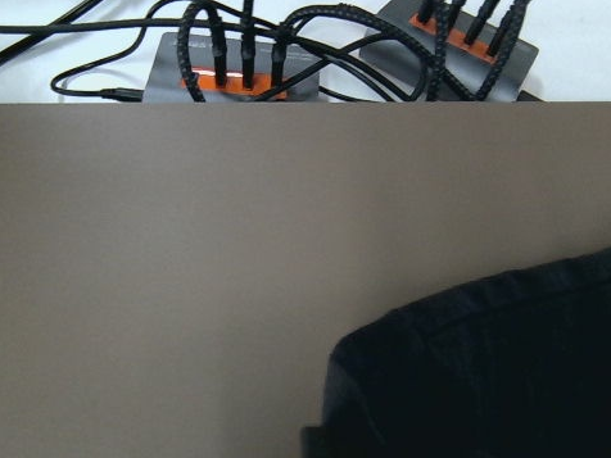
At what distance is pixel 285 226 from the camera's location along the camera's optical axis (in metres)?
0.243

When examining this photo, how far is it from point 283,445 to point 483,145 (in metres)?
0.157

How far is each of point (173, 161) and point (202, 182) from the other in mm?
16

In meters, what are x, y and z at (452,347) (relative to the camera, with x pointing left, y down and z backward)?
(-0.050, 0.040, -0.203)

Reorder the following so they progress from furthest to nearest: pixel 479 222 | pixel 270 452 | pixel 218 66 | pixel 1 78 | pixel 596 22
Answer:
1. pixel 596 22
2. pixel 1 78
3. pixel 218 66
4. pixel 479 222
5. pixel 270 452

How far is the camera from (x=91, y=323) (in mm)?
216

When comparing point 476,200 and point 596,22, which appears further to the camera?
point 596,22

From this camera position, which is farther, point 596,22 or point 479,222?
point 596,22

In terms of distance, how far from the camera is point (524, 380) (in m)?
0.212

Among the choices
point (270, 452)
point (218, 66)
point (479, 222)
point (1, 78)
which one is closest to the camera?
point (270, 452)

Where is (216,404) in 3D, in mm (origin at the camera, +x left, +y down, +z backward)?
(31, 62, -207)

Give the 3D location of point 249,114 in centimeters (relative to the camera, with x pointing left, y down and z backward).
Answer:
(2.5, -5.0, -26.4)

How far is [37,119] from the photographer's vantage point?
0.821 feet

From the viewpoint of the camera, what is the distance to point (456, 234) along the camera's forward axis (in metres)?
0.251

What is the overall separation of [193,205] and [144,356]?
0.064 meters

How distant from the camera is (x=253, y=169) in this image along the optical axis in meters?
0.253

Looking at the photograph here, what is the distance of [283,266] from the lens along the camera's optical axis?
235 mm

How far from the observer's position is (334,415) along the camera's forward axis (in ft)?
0.562

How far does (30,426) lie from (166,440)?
4.6 cm

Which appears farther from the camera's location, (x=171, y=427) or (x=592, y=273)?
(x=592, y=273)

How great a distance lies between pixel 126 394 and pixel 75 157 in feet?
0.333

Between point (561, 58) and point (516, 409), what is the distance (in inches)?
10.69

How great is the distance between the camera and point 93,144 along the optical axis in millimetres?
249
